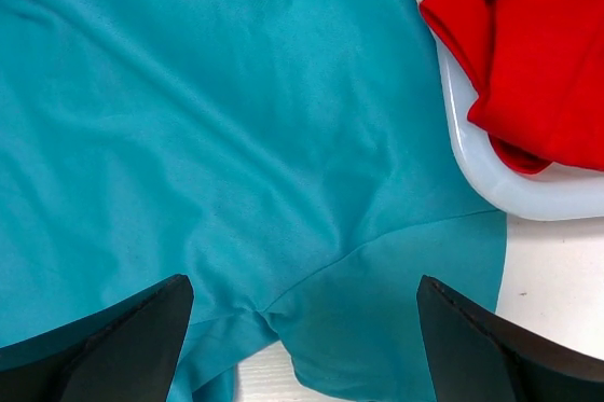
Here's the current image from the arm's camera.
Prompt: Quick one: is the white plastic basket located at <562, 193> right or left of the gripper in the frame?
Response: Right

Prompt: If the goal is alignment with the teal cloth located at <238, 134>, is the correct sideways move for the gripper right or left?
Response: Left

Prompt: Relative to the camera, is the teal cloth located at <238, 134> closer or farther than the white plastic basket located at <562, 193>?
Response: Farther

